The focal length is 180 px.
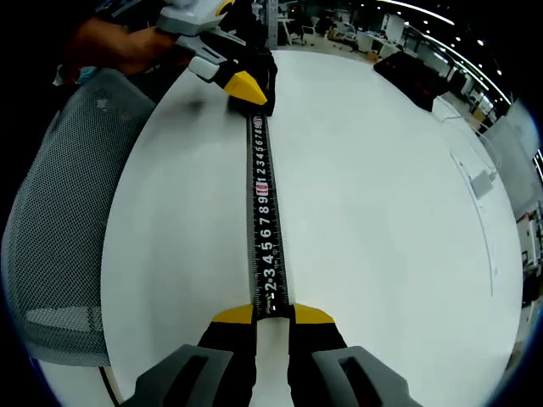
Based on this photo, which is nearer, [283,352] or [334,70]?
[283,352]

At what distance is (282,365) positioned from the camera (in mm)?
106

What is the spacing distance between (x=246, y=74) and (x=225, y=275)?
0.21 metres

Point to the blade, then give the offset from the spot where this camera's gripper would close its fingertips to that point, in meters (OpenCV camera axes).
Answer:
(261,213), offset (-0.013, -0.064, 0.014)

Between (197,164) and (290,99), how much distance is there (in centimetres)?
16.1

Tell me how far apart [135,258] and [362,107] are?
362 millimetres

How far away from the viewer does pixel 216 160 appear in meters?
0.18

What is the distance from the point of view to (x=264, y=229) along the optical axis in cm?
13.3

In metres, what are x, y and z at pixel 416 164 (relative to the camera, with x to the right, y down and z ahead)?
(0.196, -0.070, 0.183)

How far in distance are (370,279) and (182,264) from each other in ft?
0.53

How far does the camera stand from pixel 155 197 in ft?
0.53

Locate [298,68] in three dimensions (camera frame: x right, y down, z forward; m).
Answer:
(0.049, -0.296, 0.269)

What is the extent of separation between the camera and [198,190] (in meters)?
0.16

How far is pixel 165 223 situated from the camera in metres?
0.15

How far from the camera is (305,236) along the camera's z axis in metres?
0.15

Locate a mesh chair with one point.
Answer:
[51, 255]

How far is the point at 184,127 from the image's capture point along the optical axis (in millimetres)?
204

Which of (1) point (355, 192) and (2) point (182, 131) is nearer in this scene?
(1) point (355, 192)

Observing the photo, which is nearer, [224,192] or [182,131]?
[224,192]
